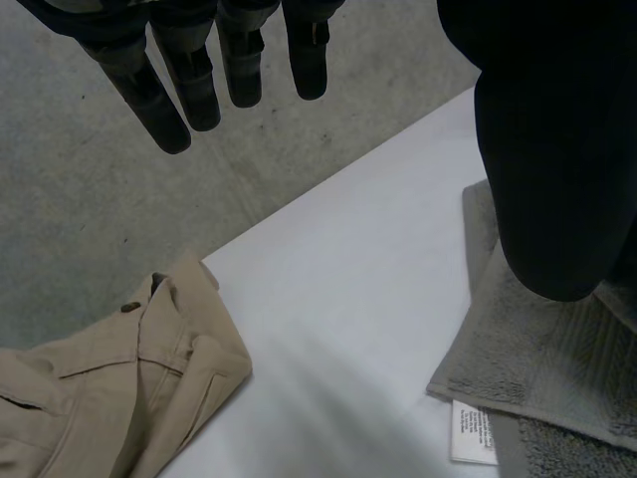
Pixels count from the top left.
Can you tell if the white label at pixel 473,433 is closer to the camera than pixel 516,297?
yes
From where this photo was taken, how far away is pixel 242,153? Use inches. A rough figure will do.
28 inches
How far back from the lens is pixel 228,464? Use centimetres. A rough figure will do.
28 centimetres
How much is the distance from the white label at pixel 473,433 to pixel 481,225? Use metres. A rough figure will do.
0.23 metres
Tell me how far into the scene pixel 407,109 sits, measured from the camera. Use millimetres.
879 millimetres
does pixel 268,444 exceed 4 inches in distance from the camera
yes
